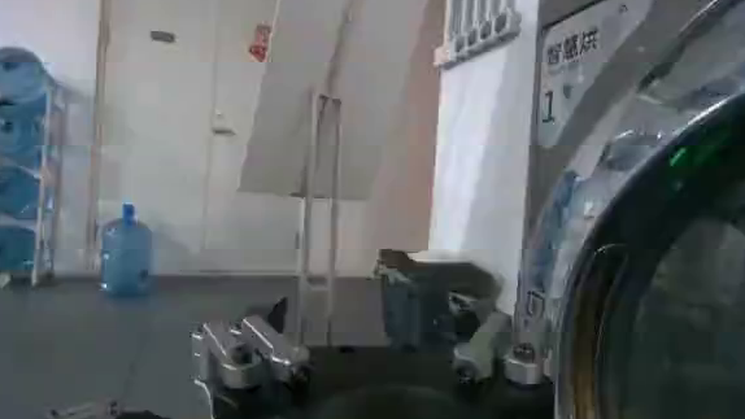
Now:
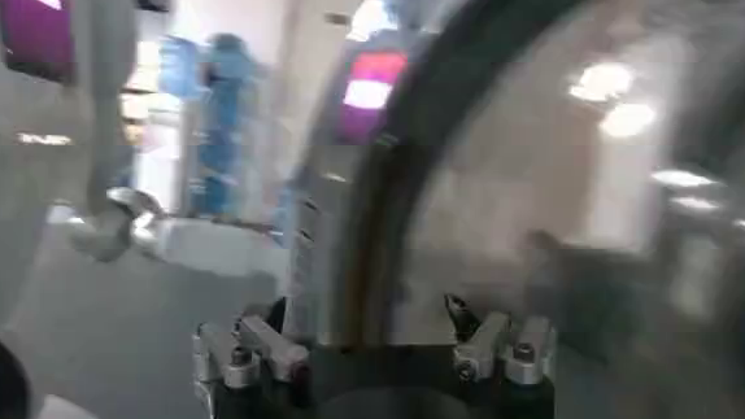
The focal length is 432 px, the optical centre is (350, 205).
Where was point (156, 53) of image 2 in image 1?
out of view
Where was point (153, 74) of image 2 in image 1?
out of view
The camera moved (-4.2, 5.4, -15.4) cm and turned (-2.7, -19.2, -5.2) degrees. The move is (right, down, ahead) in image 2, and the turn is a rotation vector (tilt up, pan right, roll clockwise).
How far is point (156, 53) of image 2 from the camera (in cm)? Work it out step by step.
Same point in image 1: out of view, so can't triangulate
Estimated depth ≈ 253.4 cm
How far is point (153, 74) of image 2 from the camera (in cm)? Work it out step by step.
Same point in image 1: out of view, so can't triangulate
Estimated depth ≈ 254.2 cm
